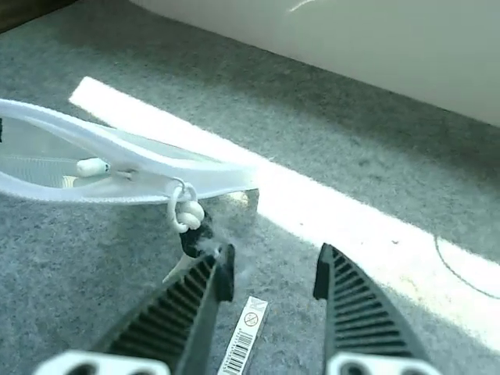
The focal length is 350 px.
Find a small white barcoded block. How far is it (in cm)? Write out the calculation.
Position in the image: (244, 344)
Edges: (233, 334), (254, 342)
Apparent size = √((254 - 233)² + (342 - 334)²) = 22 px
Actual size ≈ 1.6 cm
Depth = focal length · actual size / apparent size = 350 · 1.6 / 22 = 25.5 cm
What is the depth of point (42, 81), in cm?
46.5
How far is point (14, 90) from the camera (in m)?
0.453
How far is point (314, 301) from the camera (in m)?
0.271
